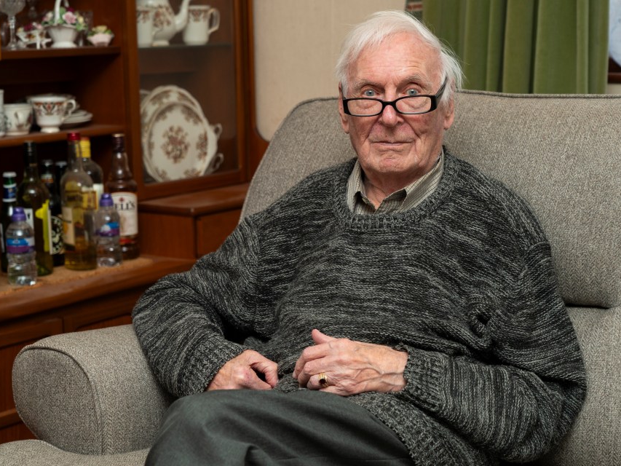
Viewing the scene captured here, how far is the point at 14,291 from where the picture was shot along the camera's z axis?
7.27 feet

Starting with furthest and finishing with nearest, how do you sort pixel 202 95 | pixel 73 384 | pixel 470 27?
1. pixel 202 95
2. pixel 470 27
3. pixel 73 384

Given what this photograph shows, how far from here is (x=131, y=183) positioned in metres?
2.57

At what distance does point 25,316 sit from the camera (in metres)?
2.18

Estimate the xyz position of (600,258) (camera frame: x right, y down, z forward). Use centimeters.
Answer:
(50, 4, 149)

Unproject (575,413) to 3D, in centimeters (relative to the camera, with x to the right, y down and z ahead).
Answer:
(44, 30, 142)

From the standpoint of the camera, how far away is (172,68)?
2.80 metres

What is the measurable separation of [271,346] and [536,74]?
108 centimetres

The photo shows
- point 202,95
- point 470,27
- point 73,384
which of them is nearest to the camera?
point 73,384

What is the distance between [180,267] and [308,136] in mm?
797

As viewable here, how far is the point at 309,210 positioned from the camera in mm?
1680

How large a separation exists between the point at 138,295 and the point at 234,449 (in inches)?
56.2

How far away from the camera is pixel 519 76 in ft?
7.39

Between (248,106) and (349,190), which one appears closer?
(349,190)

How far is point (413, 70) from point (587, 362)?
1.93 feet

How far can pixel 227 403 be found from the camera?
1166 mm

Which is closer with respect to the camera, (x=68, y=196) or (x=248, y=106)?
(x=68, y=196)

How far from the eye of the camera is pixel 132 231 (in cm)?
256

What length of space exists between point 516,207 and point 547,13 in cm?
87

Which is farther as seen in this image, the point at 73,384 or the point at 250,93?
the point at 250,93

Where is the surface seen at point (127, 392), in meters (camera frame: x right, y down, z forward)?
(-0.32, 0.28, 1.52)

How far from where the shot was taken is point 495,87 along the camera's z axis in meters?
2.32

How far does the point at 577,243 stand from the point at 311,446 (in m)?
0.62
